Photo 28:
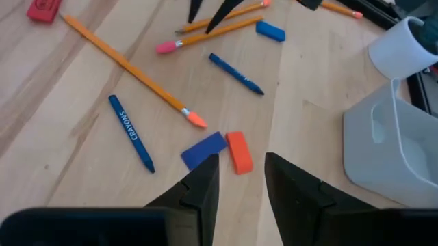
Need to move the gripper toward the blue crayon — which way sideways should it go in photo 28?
left

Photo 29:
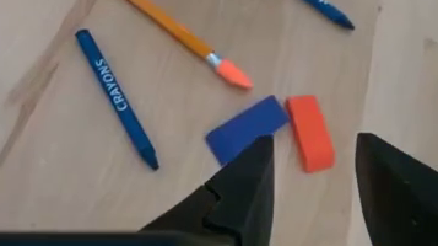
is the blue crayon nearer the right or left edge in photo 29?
left

